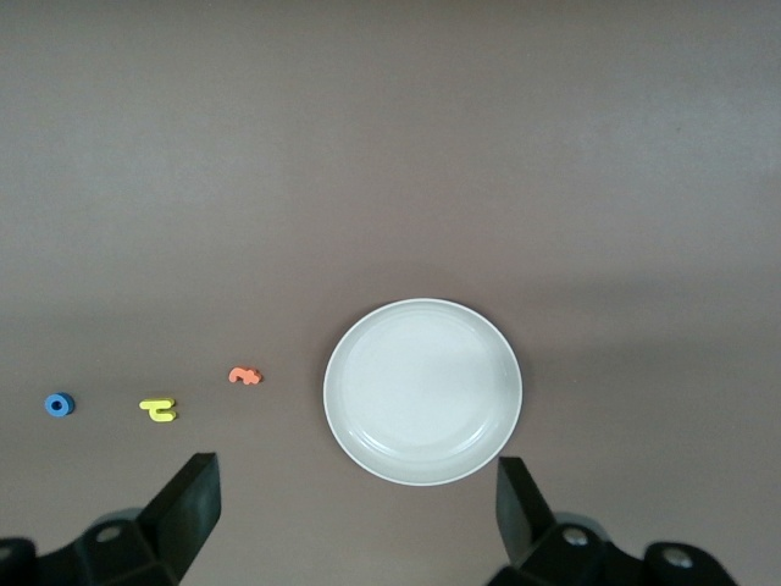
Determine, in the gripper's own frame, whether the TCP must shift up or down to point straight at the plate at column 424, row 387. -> Down
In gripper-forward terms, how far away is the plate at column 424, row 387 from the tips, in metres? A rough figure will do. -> Roughly 0.32 m
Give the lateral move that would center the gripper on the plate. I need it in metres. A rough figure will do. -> Right 0.05 m
